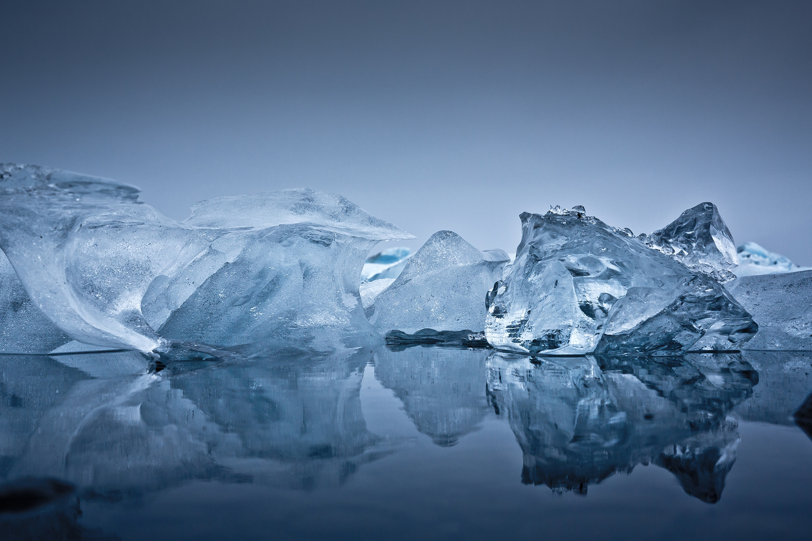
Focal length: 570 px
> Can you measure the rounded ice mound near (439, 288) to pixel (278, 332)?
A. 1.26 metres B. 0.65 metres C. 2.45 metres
B
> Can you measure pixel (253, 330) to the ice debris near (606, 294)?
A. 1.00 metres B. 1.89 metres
A
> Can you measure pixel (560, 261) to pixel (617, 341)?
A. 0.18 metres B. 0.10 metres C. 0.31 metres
C
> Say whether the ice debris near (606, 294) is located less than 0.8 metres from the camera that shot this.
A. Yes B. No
B
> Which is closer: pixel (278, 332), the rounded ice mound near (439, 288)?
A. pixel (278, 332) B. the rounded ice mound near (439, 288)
A
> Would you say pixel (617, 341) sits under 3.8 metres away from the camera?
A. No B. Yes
B
